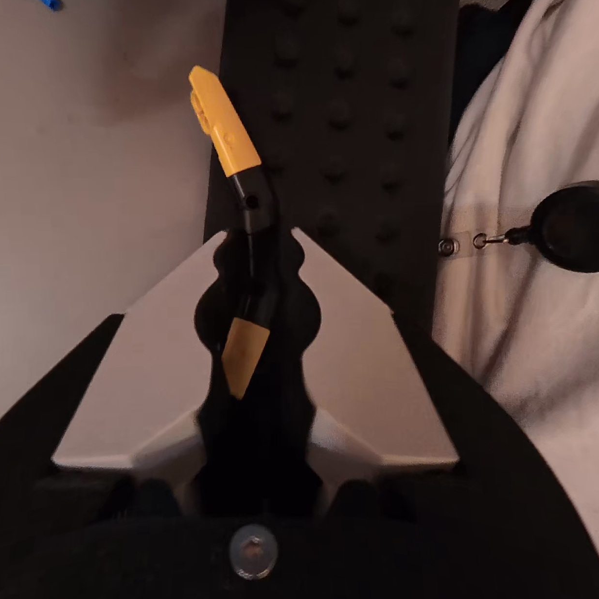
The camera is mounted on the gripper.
point (x=379, y=18) observed depth: 15.8cm.
dist point (x=112, y=198) to point (x=379, y=18): 13.3cm.
point (x=97, y=98) z-depth: 15.3cm.
estimated 3D distance, point (x=559, y=143) to point (x=181, y=349): 17.8cm.
point (x=21, y=370) range from camera: 15.1cm.
line length point (x=21, y=370) to point (x=506, y=104): 25.0cm.
point (x=506, y=104) camera range: 19.5cm.
point (x=181, y=349) observed depth: 8.4cm.
